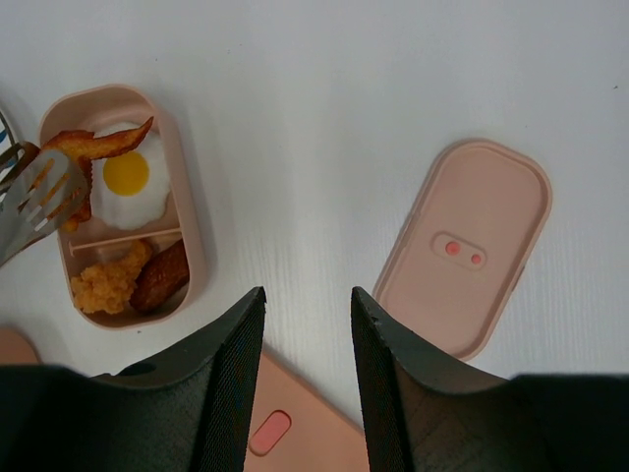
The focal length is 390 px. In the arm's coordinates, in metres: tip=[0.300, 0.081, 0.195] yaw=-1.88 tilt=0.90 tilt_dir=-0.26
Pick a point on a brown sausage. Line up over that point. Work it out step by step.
Brown sausage: pixel (164, 274)
Where the gripper would land: (322, 267)
Error right in the picture ≈ -0.129 m
Error up in the picture ≈ -0.006 m
Picture right, in the arm's axes = (cos(yaw), sin(yaw)) = (cos(-1.88), sin(-1.88)) = (-0.304, -0.953)
Picture up, in the arm's axes = (-sin(yaw), cos(yaw)) = (0.953, -0.304)
Move = error right * picture right + error up * picture up = -0.129 * (-0.304, -0.953) + (-0.006) * (0.953, -0.304) = (0.033, 0.125) m
Goal = tip + move = (0.300, 0.081) + (0.033, 0.125) = (0.333, 0.206) m
Distance to move = sqrt(0.033^2 + 0.125^2) = 0.129 m
Lined up before moving (within 0.02 m)? 0.129 >= 0.02, so no
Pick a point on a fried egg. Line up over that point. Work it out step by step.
Fried egg: pixel (130, 182)
Where the gripper would land: (322, 267)
Error right in the picture ≈ -0.164 m
Error up in the picture ≈ 0.073 m
Picture right, in the arm's axes = (cos(yaw), sin(yaw)) = (cos(-1.88), sin(-1.88)) = (-0.304, -0.953)
Picture up, in the arm's axes = (-sin(yaw), cos(yaw)) = (0.953, -0.304)
Move = error right * picture right + error up * picture up = -0.164 * (-0.304, -0.953) + 0.073 * (0.953, -0.304) = (0.119, 0.134) m
Goal = tip + move = (0.300, 0.081) + (0.119, 0.134) = (0.419, 0.215) m
Distance to move = sqrt(0.119^2 + 0.134^2) = 0.179 m
Lined up before moving (within 0.02 m)? 0.179 >= 0.02, so no
